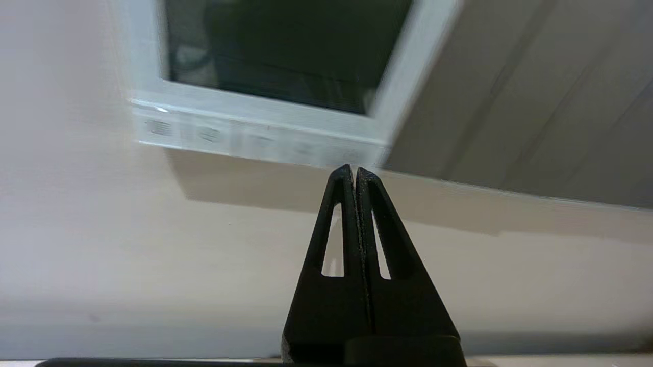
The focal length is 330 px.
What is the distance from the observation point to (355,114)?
112 millimetres

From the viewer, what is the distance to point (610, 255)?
226 mm

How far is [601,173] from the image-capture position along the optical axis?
144 mm

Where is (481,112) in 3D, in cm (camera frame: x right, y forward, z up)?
(5.6, 11.8, 2.7)

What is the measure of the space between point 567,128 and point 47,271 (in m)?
0.265

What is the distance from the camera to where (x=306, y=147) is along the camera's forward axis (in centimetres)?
11.8

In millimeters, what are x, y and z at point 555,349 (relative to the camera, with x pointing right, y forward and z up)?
(237, 339, -168)

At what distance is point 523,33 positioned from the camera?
101 millimetres

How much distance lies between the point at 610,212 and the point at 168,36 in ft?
0.781

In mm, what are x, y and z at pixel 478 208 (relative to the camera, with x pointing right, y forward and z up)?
(82, 178, -11)

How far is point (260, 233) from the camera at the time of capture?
0.177m

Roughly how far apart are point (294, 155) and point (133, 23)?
0.061 meters

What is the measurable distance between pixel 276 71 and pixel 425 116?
54mm

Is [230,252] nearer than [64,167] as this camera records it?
No

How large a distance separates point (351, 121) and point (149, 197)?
3.98 inches

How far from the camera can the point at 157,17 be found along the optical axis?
8.5 cm

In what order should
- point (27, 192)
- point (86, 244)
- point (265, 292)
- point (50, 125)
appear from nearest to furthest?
point (50, 125) → point (27, 192) → point (86, 244) → point (265, 292)

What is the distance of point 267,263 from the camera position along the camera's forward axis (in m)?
0.197

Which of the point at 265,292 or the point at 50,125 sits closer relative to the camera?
the point at 50,125

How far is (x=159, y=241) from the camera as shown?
17.4 centimetres

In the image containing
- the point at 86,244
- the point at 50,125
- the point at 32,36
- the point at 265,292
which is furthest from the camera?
the point at 265,292

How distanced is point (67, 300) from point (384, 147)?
22.1 cm

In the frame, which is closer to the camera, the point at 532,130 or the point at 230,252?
the point at 532,130
